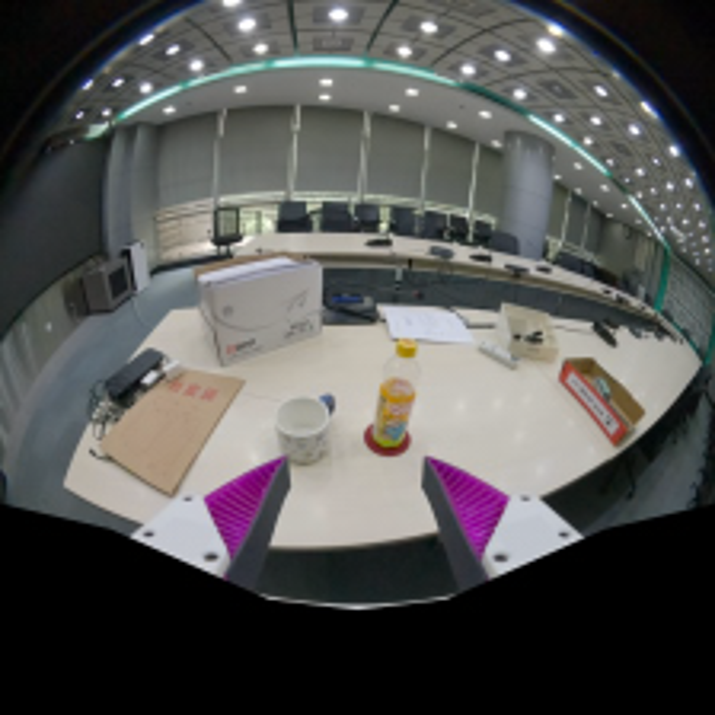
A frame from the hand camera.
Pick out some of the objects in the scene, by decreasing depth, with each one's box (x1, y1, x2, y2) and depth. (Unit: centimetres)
black office chair: [472, 220, 492, 246], 581.6 cm
black office chair: [450, 214, 469, 243], 550.6 cm
black office chair: [421, 211, 447, 239], 516.0 cm
black office chair: [389, 207, 415, 236], 494.5 cm
black office chair: [354, 204, 380, 233], 491.7 cm
black office chair: [319, 201, 358, 233], 453.0 cm
black office chair: [278, 201, 313, 233], 430.6 cm
black office chair: [211, 207, 243, 255], 373.3 cm
black office chair: [488, 230, 520, 255], 326.4 cm
black office chair: [555, 252, 581, 275], 316.0 cm
white paper sheet: [383, 306, 476, 345], 94.3 cm
white cardboard box: [198, 259, 322, 367], 63.8 cm
white mug: [275, 396, 335, 466], 51.0 cm
brown paper envelope: [102, 370, 246, 495], 44.0 cm
orange juice bottle: [373, 338, 421, 447], 41.9 cm

